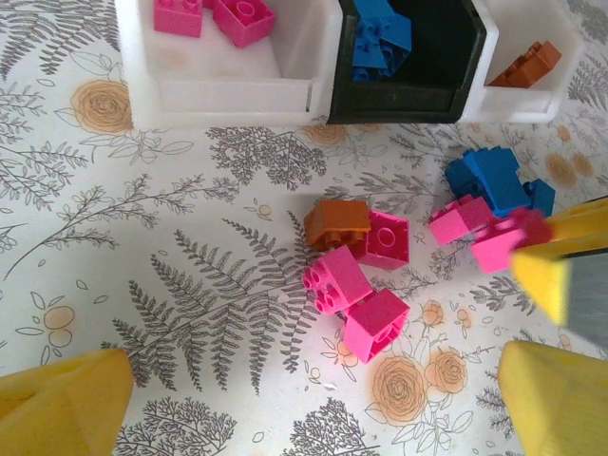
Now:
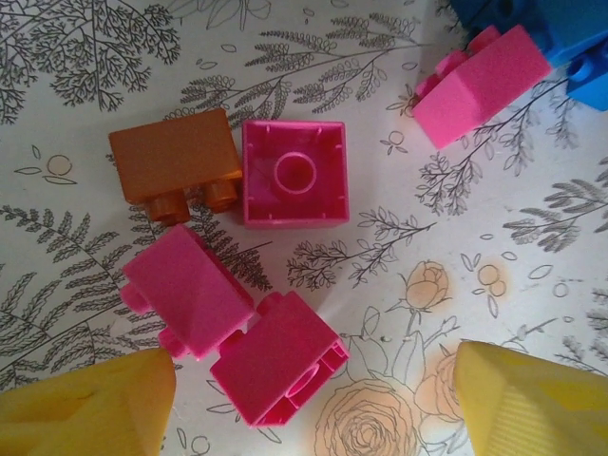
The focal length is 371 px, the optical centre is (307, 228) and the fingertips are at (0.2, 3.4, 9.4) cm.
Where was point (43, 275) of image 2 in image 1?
[249, 262]
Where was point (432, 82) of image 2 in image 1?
[442, 212]
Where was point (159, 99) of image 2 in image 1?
[314, 190]
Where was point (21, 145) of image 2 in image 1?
[249, 196]
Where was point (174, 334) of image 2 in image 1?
[330, 295]
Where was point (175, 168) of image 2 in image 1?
[344, 220]
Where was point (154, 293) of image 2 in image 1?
[333, 270]
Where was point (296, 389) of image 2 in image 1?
[380, 339]
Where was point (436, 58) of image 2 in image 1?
[440, 202]
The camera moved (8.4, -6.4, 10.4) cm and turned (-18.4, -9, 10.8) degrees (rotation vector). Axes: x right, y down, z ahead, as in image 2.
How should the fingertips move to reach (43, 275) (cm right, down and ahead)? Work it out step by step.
In image 1: (249, 262)
Lens distortion: small
With the camera's turn undone = (249, 262) rotated by (18.4, 9, -10.8) degrees = (303, 147)
Shift in x = 303 - 43 = 260 px
Pixels from centre = 303 - 307 = -4 px
Depth = (focal length · move right - pixels from centre · move ahead) / shift = (371 · 8.4 - (-4) · 10.4) / 260 = (3116.4 - (-41.6)) / 260 = 3158 / 260 = 12.1 cm
Right of the camera = (x - centre x) · depth / focal length = (43 - 307) · 12.1 / 371 = -8.6 cm
Down from the camera = (y - centre y) · depth / focal length = (275 - 228) · 12.1 / 371 = 1.5 cm
From the fingertips = (right, down, depth) - fingertips = (-8.6, 1.5, 12.1) - (0.2, 3.4, 9.4) = (-8.8, -1.9, 2.7) cm
Between the fingers? no
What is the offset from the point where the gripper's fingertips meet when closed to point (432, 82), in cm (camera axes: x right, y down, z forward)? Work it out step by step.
In image 1: (442, 212)
Lens distortion: small
With the camera's turn undone = (442, 212) rotated by (18.4, 9, -10.8) degrees = (509, 44)
Shift in x = 509 - 432 = 77 px
Pixels from centre = 509 - 307 = 202 px
Depth = (focal length · move right - pixels from centre · move ahead) / shift = (371 · 8.4 - 202 · 10.4) / 77 = (3116.4 - 2100.8) / 77 = 1015.6 / 77 = 13.2 cm
Right of the camera = (x - centre x) · depth / focal length = (432 - 307) · 13.2 / 371 = 4.4 cm
Down from the camera = (y - centre y) · depth / focal length = (82 - 228) · 13.2 / 371 = -5.2 cm
From the fingertips = (right, down, depth) - fingertips = (4.4, -5.2, 13.2) - (0.2, 3.4, 9.4) = (4.2, -8.6, 3.8) cm
Between the fingers? no
